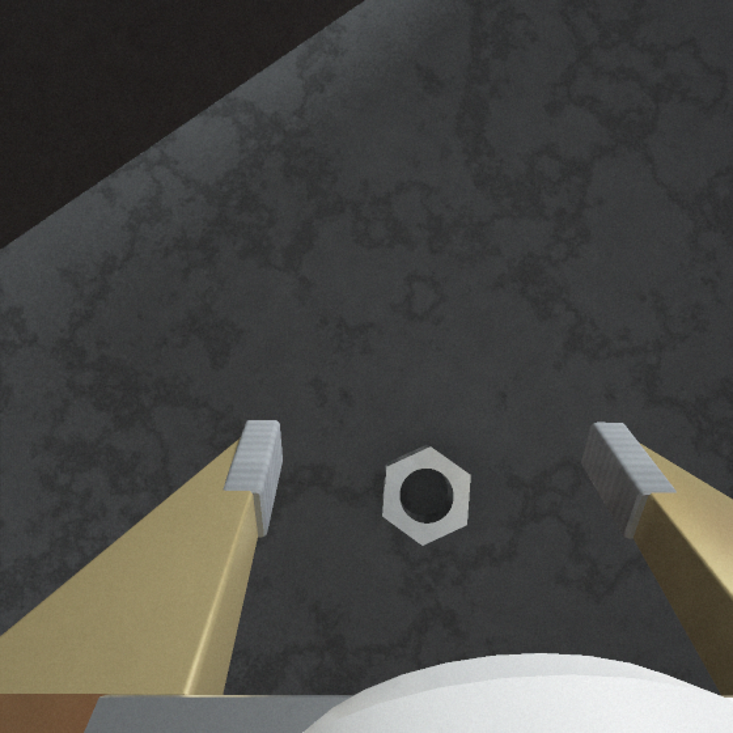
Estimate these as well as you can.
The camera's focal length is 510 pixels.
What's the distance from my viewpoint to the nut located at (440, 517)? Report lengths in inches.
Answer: 9.2 in.
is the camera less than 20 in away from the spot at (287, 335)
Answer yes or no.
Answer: Yes.
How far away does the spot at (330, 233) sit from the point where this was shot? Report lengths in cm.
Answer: 26.7 cm.
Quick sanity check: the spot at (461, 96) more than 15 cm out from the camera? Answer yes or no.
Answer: Yes.
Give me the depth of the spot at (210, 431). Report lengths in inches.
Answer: 10.1 in.
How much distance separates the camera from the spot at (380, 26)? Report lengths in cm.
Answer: 27.9 cm.
